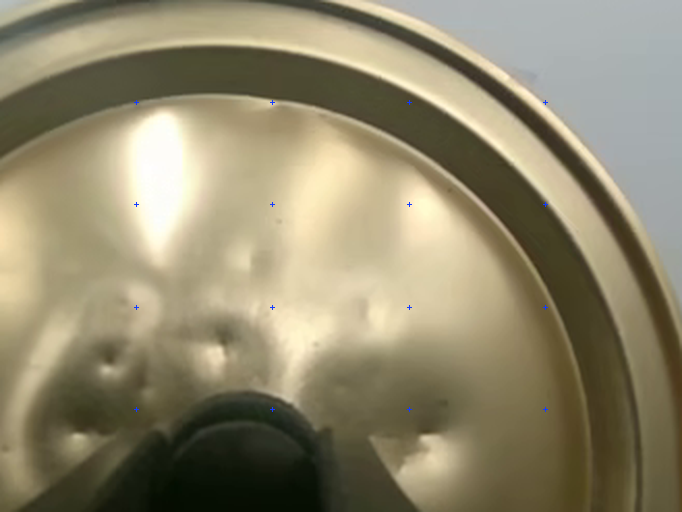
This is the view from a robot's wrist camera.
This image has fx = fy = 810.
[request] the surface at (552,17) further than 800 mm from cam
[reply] no
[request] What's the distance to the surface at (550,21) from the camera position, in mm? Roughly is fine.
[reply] That's 410 mm.
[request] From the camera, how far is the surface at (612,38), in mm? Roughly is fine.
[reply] About 410 mm.
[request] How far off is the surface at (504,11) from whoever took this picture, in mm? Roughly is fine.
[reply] Approximately 410 mm.
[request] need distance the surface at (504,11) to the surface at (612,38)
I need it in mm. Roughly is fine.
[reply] Straight line: 56 mm.
